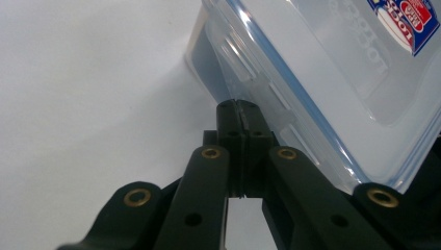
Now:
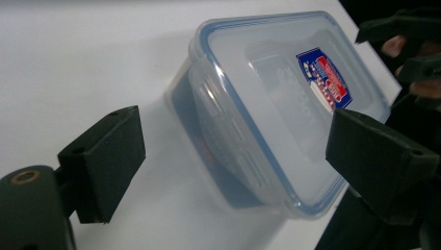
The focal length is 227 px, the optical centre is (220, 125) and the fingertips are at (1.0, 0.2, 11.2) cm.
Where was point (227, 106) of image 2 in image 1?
[260, 65]
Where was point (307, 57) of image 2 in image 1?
out of view
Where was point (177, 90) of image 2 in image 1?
[197, 50]
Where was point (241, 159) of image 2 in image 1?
[286, 133]
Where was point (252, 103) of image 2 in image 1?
[293, 54]
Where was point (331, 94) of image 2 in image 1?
[408, 22]
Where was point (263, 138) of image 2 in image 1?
[313, 101]
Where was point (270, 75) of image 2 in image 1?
[317, 7]
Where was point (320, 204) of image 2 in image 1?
[398, 180]
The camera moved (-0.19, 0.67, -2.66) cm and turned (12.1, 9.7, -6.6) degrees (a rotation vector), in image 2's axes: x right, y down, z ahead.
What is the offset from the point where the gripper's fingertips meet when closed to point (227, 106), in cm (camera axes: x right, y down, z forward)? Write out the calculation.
Same point in image 1: (260, 65)
Lens distortion: small
Corrected for the turn = (260, 65) rotated by (-12.1, -9.7, 6.6) degrees = (224, 117)
Disparity in y = 117 − 106 = 11 px
Pixels from centre = 117 − 125 = -8 px
Depth = (focal length × move down − pixels from centre × move ahead) / disparity = (227 × 0.67 − (-8) × (-2.66)) / 11 = (152.09 − 21.28) / 11 = 130.81 / 11 = 11.9 cm
Right of the camera = (x − centre x) × depth / focal length = (227 − 220) × 11.9 / 227 = 0.4 cm
Down from the camera = (y − centre y) × depth / focal length = (106 − 125) × 11.9 / 227 = -1.0 cm
From the fingertips = (right, down, depth) − fingertips = (0.4, -1.0, 11.9) − (1.0, 0.2, 11.2) = (-0.6, -1.2, 0.7) cm
If I closed now, would that point be between the fingertips? maybe
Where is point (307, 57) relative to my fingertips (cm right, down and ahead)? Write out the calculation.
Same point in image 1: out of view, so can't triangulate
Estimated depth ≈ 17.0 cm
Right of the camera = (x − centre x) × depth / focal length = (307 − 220) × 17.0 / 227 = 6.5 cm
Down from the camera = (y − centre y) × depth / focal length = (57 − 125) × 17.0 / 227 = -5.1 cm
From the fingertips = (right, down, depth) − fingertips = (6.5, -5.1, 17.0) − (1.0, 0.2, 11.2) = (5.5, -5.3, 5.8) cm
If I closed now, would that point be between the fingertips? no
